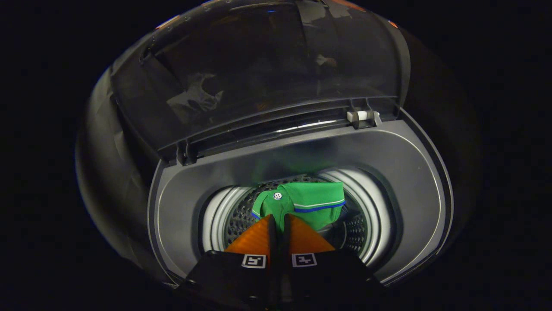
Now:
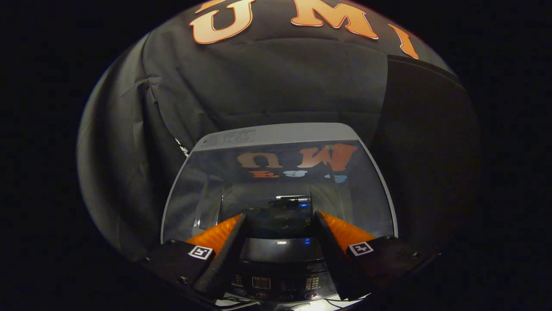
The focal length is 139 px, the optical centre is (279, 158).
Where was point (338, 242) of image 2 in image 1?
on the gripper
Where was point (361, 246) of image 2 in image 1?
on the gripper
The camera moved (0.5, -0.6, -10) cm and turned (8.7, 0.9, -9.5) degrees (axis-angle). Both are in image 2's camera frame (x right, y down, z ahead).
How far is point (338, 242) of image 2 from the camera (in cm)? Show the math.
Same point in image 1: it moves with the camera, so can't triangulate
Estimated depth ≈ 7.9 cm
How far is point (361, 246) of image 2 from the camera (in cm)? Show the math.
Same point in image 1: it moves with the camera, so can't triangulate
Estimated depth ≈ 6.2 cm
